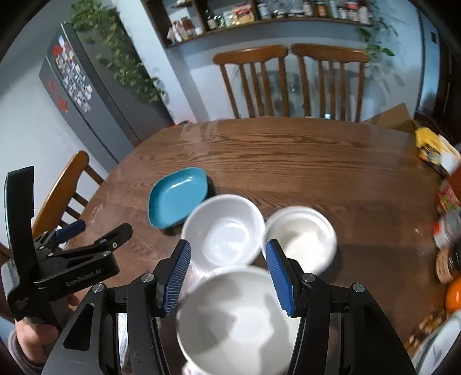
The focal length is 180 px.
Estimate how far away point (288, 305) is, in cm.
6.8
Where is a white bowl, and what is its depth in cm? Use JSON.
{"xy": [232, 326], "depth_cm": 19.0}
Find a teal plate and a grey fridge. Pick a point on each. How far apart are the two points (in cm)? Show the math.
Teal plate: at (181, 190), depth ≈ 36.3 cm
Grey fridge: at (111, 121), depth ≈ 95.5 cm
Difference across the image ≈ 87.9 cm
Depth difference = 95.5 - 36.3 = 59.2 cm
Distance = sqrt(difference across the image^2 + depth difference^2) = sqrt(87.9^2 + 59.2^2) = 106.0 cm
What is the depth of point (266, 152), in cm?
36.7
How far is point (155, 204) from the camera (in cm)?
34.8
